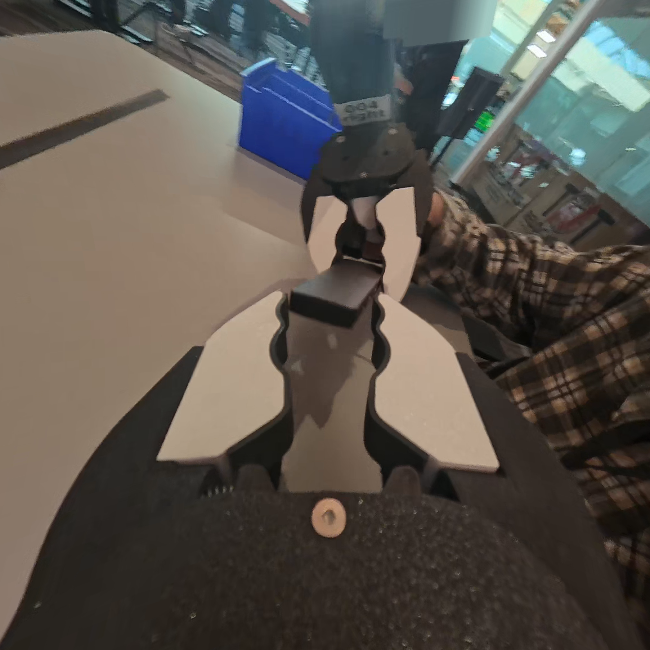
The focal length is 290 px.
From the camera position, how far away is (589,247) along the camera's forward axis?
90.44 inches

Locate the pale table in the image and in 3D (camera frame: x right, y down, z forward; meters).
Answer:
(98, 234), at (-0.215, -0.088, 0.281)

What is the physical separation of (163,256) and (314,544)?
316mm

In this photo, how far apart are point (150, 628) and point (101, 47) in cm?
78.5

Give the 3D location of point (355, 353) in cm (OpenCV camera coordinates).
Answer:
(3.5, 3.1, 33.1)

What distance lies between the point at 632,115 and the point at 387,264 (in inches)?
149.76

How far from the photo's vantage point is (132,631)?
0.130ft

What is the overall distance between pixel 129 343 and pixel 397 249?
21.8cm

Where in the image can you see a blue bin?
(285, 137)

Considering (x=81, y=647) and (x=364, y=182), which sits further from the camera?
(x=364, y=182)

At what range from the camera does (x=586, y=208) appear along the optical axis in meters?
2.387

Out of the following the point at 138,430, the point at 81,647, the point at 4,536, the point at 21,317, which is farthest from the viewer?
the point at 21,317

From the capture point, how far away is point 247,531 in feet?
0.160

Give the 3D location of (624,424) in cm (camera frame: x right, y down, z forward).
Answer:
(31.1, 10.1, 29.5)

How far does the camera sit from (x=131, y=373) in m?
0.223

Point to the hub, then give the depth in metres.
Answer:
[334, 290], 0.141 metres

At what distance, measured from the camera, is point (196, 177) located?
39.6 centimetres

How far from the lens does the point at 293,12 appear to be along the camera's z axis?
1.260 m

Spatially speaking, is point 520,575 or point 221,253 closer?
point 520,575

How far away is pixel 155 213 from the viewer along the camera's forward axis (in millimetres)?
326
